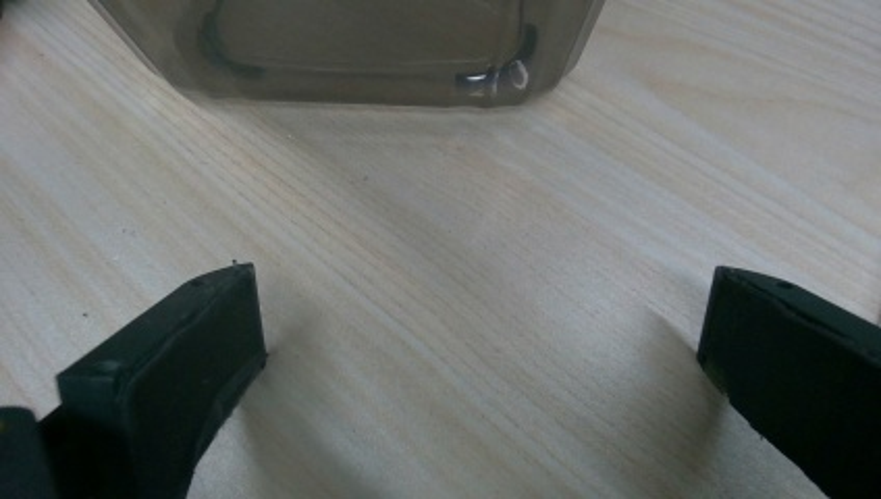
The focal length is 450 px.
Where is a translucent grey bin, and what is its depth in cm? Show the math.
Position in the image: (422, 53)
Opposite edges: (140, 53), (580, 53)
Span in pixels = 580 - 140 = 440 px
Actual span ≈ 13.7 cm
Distance from the camera = focal length × actual span / span in pixels = 450 × 13.7 / 440 = 14.0 cm
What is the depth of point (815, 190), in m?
0.118
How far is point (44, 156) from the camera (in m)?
0.123
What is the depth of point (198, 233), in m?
0.112
